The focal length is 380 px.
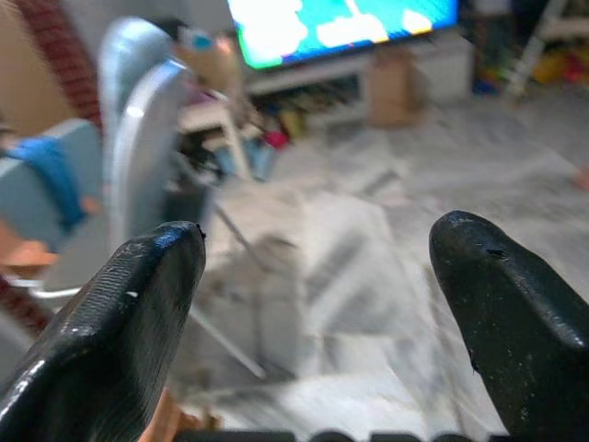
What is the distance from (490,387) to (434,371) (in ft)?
3.15

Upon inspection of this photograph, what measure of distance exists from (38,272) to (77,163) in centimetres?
32.8

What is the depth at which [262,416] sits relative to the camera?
918 millimetres

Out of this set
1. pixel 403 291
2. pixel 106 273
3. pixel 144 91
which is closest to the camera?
pixel 106 273

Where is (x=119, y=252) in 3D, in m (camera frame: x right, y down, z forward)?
(-0.034, 0.006, 0.073)

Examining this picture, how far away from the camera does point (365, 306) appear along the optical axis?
111.1 cm

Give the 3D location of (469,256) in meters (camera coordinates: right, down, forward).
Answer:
(0.038, 0.008, 0.083)

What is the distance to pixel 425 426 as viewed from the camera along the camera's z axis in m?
0.83

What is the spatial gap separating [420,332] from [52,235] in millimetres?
1001

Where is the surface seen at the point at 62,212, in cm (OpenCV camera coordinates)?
(-61.4, -2.1, 98.1)

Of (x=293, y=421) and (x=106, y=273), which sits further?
(x=293, y=421)

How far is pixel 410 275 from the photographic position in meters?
1.17

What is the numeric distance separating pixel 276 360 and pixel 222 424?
0.20 m

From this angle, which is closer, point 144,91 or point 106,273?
point 106,273

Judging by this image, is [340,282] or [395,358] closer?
[395,358]

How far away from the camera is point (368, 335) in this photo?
1.03 m

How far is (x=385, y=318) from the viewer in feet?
3.49

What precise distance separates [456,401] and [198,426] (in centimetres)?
60.6

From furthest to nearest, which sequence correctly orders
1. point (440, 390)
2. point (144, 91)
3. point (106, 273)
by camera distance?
point (440, 390) > point (144, 91) > point (106, 273)

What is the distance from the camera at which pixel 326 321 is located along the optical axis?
1100 millimetres

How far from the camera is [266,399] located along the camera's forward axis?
95.2 cm

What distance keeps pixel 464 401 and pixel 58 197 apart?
1.10m

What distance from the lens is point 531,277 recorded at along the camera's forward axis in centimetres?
6.7
